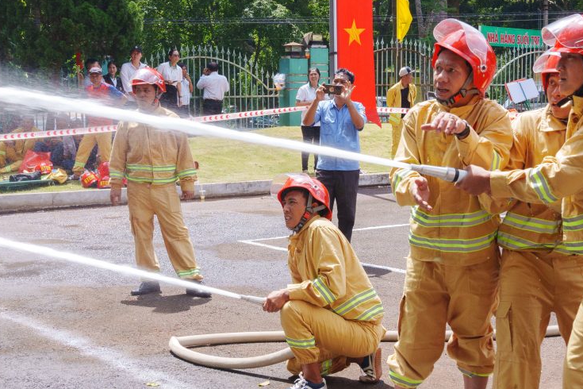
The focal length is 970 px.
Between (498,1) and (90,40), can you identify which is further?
(498,1)

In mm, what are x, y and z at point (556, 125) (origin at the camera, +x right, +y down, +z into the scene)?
(1206, -317, 4379)

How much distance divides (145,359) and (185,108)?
15.0m

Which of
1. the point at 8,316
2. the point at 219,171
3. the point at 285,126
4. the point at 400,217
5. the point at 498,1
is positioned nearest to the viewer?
the point at 8,316

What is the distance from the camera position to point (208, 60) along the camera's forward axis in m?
23.7

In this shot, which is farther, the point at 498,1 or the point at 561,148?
the point at 498,1

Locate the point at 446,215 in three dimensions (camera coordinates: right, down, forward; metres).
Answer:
(0.70, 0.10, 4.39)

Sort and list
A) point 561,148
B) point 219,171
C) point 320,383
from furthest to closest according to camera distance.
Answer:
point 219,171
point 320,383
point 561,148

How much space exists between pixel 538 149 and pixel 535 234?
475 mm

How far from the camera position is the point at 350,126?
30.1 ft

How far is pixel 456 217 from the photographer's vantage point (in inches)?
172

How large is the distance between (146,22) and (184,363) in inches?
950

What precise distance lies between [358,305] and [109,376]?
1.64m

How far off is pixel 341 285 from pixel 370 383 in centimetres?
73

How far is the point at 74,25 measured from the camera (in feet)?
60.8

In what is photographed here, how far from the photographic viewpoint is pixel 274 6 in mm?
33122

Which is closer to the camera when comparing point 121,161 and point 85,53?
point 121,161

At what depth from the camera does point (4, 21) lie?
19.2 m

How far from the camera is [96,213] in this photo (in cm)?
1399

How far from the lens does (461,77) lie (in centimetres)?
438

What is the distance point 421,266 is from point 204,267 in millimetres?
5377

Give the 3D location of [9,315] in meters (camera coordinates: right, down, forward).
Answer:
(-2.22, 0.96, 7.77)

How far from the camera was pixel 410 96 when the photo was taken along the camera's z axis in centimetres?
1754
